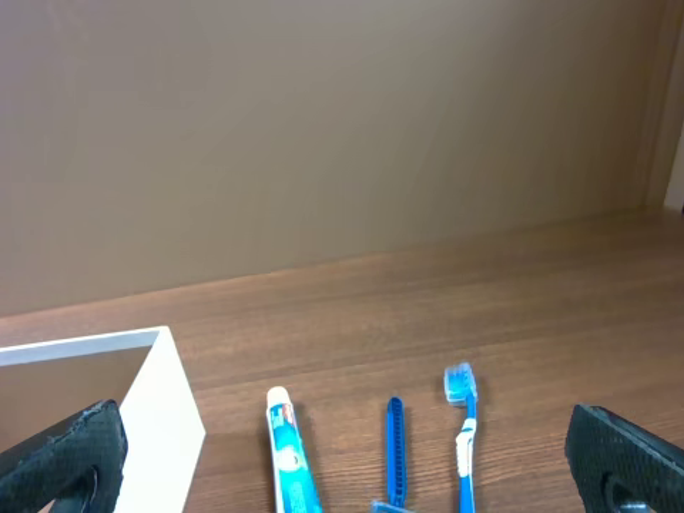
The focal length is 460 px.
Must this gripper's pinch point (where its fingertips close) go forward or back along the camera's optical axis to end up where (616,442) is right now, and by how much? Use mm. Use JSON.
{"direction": "back", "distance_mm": 17}

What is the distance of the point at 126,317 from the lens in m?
0.568

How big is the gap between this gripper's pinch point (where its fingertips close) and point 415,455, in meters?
0.254

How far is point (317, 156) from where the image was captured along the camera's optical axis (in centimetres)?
57.7

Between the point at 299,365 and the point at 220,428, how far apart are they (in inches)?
3.63

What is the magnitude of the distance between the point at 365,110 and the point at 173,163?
239 mm

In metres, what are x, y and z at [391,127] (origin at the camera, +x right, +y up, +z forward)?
(0.062, 0.161, 0.574)

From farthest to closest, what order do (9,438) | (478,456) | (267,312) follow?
1. (267,312)
2. (9,438)
3. (478,456)

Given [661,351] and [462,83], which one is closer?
[661,351]

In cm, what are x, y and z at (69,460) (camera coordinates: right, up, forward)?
(-4.5, -3.4, 7.7)

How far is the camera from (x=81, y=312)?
0.592 metres

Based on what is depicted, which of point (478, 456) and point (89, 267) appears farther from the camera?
point (89, 267)

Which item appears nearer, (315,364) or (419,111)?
(315,364)

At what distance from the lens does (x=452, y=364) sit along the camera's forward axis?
407 millimetres

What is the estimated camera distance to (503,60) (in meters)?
0.558

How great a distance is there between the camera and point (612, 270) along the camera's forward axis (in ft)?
1.697

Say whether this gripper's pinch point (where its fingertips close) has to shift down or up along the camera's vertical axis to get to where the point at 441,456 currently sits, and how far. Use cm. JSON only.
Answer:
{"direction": "down", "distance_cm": 10.4}

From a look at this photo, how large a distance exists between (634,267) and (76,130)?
0.653 metres

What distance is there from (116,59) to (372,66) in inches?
11.07

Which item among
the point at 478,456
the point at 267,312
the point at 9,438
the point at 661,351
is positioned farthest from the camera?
the point at 267,312

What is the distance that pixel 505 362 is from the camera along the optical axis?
15.63 inches

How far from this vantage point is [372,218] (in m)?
0.624

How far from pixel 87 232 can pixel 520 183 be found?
56.8 centimetres

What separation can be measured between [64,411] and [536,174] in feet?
1.962

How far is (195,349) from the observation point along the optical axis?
48.1 centimetres

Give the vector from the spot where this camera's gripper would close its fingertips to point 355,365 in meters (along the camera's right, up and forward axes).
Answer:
(0.010, -0.065, 0.329)

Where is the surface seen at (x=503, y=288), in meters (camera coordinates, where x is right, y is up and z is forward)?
(0.181, -0.036, 0.512)
